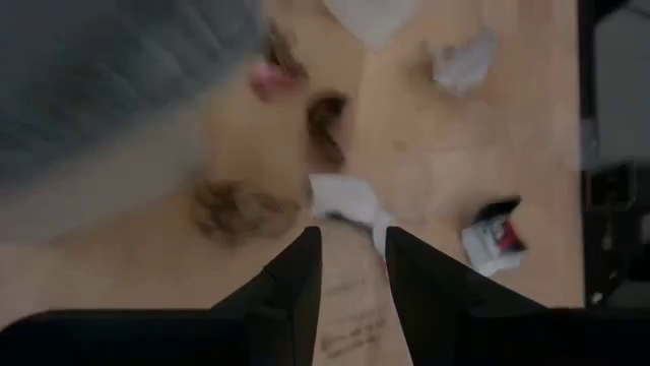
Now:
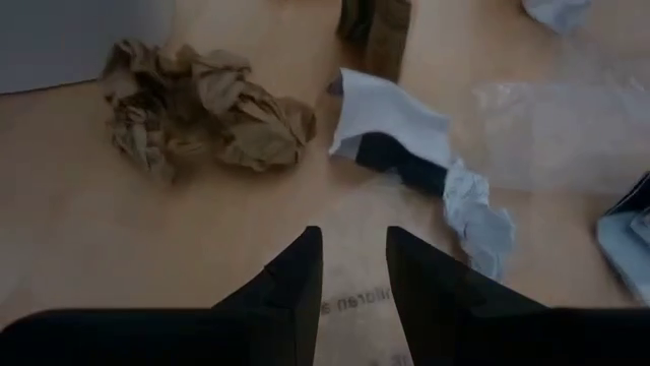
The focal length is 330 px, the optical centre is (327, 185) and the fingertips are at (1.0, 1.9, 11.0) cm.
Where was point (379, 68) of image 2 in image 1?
[334, 164]
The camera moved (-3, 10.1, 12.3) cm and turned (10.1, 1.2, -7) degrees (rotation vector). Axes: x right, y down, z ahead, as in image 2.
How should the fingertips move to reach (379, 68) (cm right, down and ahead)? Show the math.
Same point in image 1: (334, 164)
Lens distortion: small
Without the rotation = (334, 164) rotated by (-10.1, -1.2, 7) degrees = (326, 223)
Shift in y = 223 − 68 = 155 px
Pixels from centre = 223 − 185 = 38 px
Depth = (focal length × move down − pixels from centre × move ahead) ÷ shift = (330 × 10.1 − 38 × 12.3) ÷ 155 = (3333 − 467.4) ÷ 155 = 2865.6 ÷ 155 = 18.5 cm
Right of the camera = (x − centre x) × depth ÷ focal length = (379 − 327) × 18.5 ÷ 330 = 2.9 cm
Down from the camera = (y − centre y) × depth ÷ focal length = (68 − 185) × 18.5 ÷ 330 = -6.6 cm
From the fingertips = (right, down, depth) − fingertips = (2.9, -6.6, 18.5) − (1.0, 1.9, 11.0) = (1.9, -8.5, 7.5) cm
Would closing now pinch that exact spot? no
